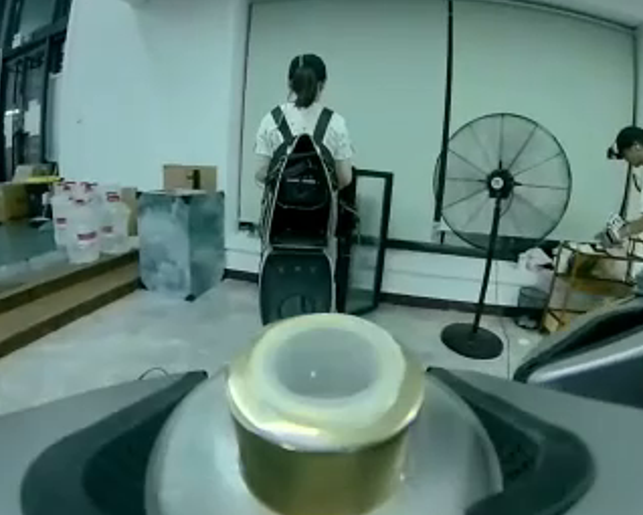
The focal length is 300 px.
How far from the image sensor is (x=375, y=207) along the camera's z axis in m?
2.16

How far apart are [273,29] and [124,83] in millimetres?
1644

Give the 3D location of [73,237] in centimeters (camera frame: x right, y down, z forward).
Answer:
(-204.0, -11.6, 212.7)

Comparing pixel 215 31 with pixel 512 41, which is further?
pixel 215 31

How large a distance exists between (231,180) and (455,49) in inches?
86.20

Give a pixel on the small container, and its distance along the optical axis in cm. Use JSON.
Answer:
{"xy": [324, 459], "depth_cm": 7.4}

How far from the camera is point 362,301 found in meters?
2.32

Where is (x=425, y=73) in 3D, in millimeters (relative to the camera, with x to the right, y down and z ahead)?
(841, -1443, 2112)

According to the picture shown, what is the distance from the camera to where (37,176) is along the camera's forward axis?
2.88m

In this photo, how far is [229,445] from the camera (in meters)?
0.09

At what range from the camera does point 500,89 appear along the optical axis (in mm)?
2025

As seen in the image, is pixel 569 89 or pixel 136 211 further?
pixel 136 211

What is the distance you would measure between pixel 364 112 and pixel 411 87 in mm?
424

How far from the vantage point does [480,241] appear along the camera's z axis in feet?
5.94

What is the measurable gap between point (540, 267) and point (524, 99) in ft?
4.44

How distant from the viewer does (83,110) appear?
2688mm

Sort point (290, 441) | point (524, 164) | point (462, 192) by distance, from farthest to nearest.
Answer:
point (462, 192) → point (524, 164) → point (290, 441)

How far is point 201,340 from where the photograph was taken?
1.80 m
